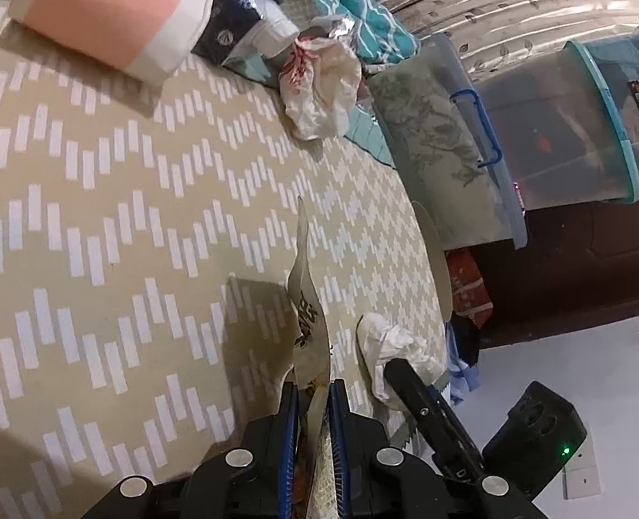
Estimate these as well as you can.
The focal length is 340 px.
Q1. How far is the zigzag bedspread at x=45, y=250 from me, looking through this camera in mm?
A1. I'd estimate 80 mm.

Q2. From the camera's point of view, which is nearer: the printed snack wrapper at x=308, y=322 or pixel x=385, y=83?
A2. I'd say the printed snack wrapper at x=308, y=322.

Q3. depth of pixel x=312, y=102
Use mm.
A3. 222 mm.

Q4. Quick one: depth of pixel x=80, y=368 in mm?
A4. Looks like 80 mm.

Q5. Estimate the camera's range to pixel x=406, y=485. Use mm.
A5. Somewhere near 61 mm.

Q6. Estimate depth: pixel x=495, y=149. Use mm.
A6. Estimated at 533 mm.

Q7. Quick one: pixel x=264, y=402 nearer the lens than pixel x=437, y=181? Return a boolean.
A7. True

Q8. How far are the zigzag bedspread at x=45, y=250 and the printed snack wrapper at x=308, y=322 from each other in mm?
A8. Approximately 96 mm.

